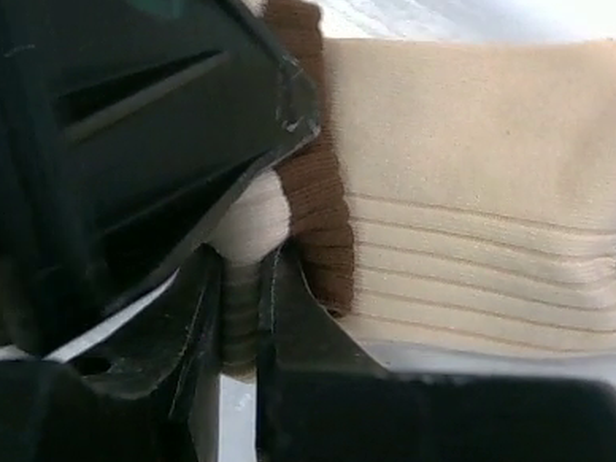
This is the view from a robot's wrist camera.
**What's the camera depth reading for the point at (248, 215)?**
12.5 centimetres

**How far is the point at (542, 404) from where the picture was taken?**
3.4 centimetres

**Give me the range from the camera to the point at (527, 288).**
15.0 centimetres

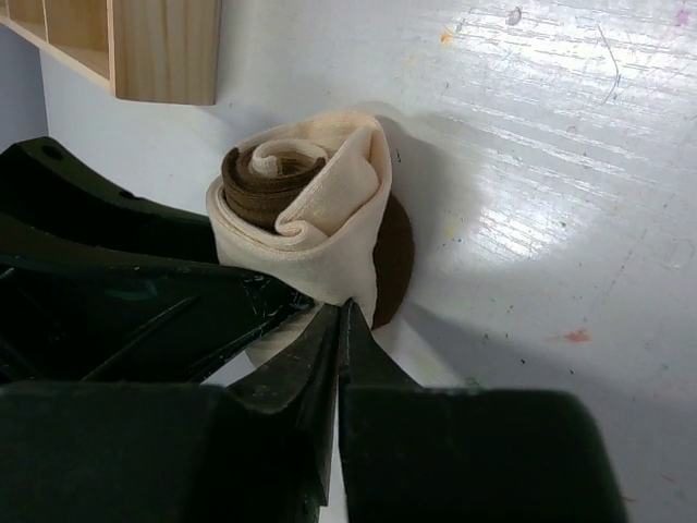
**What's the camera depth reading for the point at (669, 463)?**
10.4 centimetres

**How far is the point at (546, 350) from where the picture was taken?**
12.1 centimetres

**Give me the range from the camera to the point at (243, 276).**
13.7 centimetres

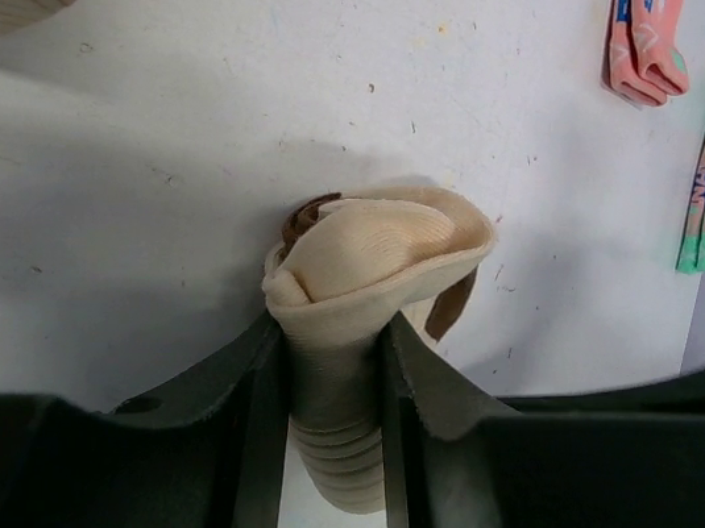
**What's the camera depth reading for the point at (353, 390)?**
12.6 centimetres

**How far is the point at (617, 194) from where the picture was taken?**
34.9 centimetres

**Give me the range from the camera to the point at (461, 435).**
3.9 centimetres

